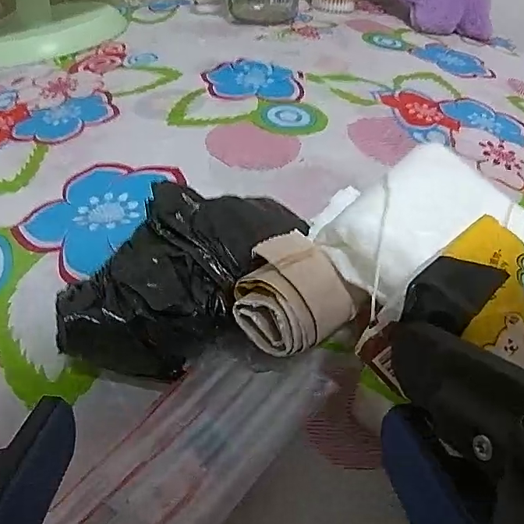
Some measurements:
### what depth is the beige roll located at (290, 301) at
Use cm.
Approximately 13.2 cm.

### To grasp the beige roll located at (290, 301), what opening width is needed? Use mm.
Approximately 33 mm.

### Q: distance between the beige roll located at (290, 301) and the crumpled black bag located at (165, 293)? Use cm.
Approximately 3.6 cm.

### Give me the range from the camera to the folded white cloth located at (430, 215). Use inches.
Approximately 5.8 in.

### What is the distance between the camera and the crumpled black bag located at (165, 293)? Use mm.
Approximately 139 mm.

